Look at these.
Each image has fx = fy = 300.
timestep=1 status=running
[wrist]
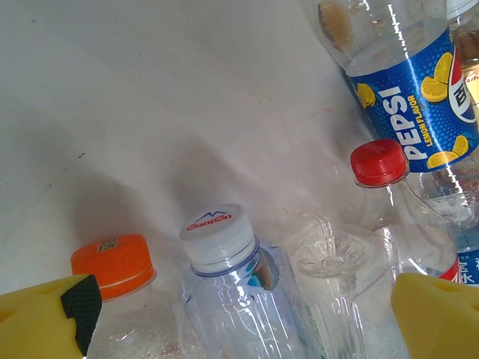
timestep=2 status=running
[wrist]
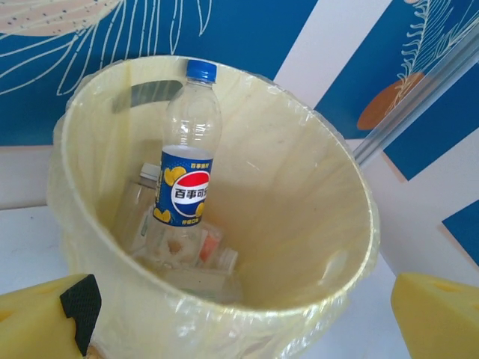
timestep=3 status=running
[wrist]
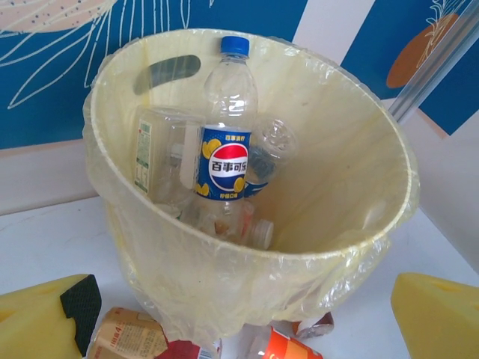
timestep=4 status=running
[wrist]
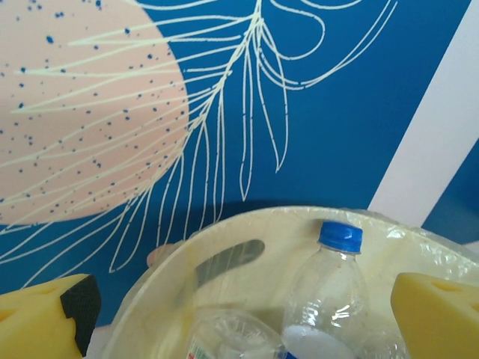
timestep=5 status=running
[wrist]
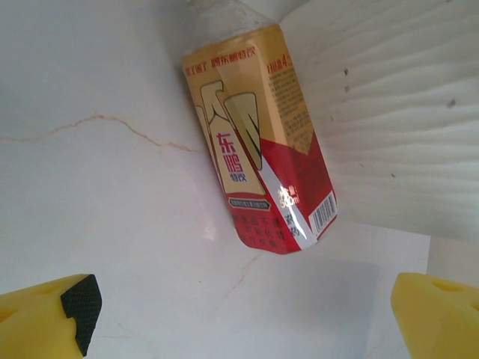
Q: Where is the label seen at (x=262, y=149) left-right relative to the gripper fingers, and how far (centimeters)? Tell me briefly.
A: About 1.0 cm to the right.
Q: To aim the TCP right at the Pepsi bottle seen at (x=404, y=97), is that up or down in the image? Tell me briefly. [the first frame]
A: Up, as the camera sees it.
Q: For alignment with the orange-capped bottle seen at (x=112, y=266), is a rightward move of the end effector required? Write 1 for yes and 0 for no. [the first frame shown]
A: 0
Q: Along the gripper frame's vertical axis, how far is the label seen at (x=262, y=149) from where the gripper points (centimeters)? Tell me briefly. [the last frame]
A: 1.4 cm up.
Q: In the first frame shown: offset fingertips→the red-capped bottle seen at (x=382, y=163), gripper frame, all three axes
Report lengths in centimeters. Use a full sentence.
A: It's 8.1 cm to the right, 0.6 cm up and 8.9 cm forward.
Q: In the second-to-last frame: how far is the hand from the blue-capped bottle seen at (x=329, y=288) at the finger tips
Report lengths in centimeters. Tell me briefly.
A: I estimate 14.5 cm.
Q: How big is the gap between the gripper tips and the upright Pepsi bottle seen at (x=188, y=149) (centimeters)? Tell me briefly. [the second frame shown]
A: 23.3 cm.
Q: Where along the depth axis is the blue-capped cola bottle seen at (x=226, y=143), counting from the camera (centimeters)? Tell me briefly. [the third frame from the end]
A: 30.5 cm.
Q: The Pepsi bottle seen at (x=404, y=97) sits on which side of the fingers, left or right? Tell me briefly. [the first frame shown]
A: My answer: right.
